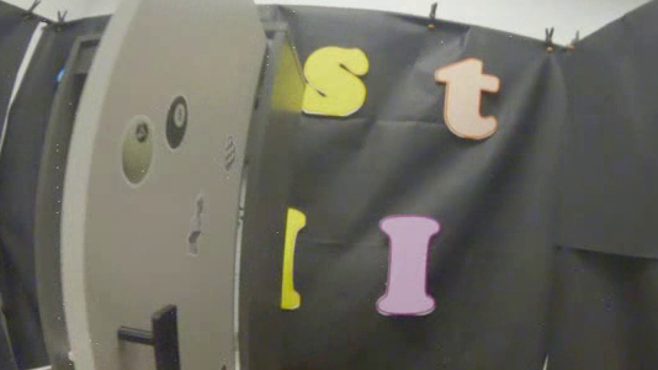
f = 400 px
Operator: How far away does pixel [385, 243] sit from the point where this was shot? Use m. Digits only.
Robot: 1.066
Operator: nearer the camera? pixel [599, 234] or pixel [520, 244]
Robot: pixel [599, 234]
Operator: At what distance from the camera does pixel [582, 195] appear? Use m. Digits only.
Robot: 0.864
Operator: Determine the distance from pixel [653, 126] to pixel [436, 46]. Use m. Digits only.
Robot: 0.691
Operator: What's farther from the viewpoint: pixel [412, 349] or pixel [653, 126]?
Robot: pixel [412, 349]
